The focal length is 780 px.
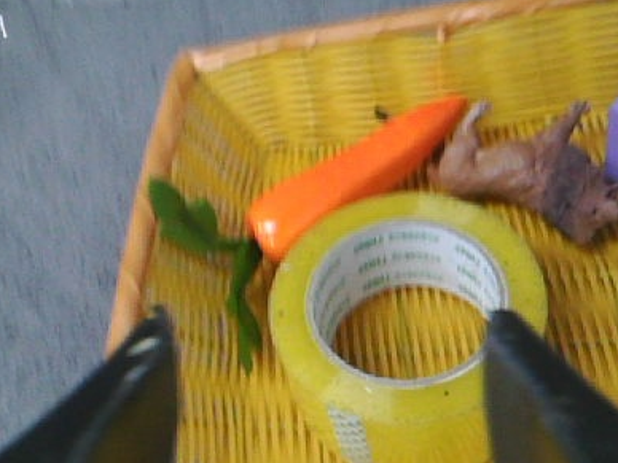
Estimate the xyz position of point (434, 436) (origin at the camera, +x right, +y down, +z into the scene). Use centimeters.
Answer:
(4.5, 7.4, 29.2)

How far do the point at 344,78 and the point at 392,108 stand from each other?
0.032 meters

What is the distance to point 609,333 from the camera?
1.130ft

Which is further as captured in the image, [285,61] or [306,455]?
[285,61]

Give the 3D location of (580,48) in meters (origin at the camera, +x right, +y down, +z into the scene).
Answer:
(0.144, -0.097, 0.405)

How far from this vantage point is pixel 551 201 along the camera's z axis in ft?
1.192

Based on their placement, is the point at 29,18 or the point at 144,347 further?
the point at 29,18

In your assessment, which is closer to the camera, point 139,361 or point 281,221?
point 139,361

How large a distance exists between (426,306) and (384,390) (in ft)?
0.278

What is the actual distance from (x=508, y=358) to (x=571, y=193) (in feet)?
0.916

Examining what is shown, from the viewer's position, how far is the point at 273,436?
0.342 metres

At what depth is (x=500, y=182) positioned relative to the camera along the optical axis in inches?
14.96

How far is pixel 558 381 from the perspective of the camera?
0.092 m

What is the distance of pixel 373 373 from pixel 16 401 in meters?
0.173

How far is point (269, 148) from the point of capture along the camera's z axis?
0.449 m

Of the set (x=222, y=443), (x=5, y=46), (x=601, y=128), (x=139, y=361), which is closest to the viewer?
(x=139, y=361)

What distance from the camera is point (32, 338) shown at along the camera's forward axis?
41.1 cm

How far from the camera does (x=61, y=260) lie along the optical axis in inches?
17.41

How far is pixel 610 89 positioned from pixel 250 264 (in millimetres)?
214

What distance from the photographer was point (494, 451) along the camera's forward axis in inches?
4.22

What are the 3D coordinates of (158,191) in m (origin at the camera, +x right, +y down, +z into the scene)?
(-0.071, -0.019, 0.369)

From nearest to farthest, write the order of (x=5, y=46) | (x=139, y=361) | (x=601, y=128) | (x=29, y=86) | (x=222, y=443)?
(x=139, y=361) < (x=222, y=443) < (x=601, y=128) < (x=29, y=86) < (x=5, y=46)

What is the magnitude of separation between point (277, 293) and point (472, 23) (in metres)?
0.186
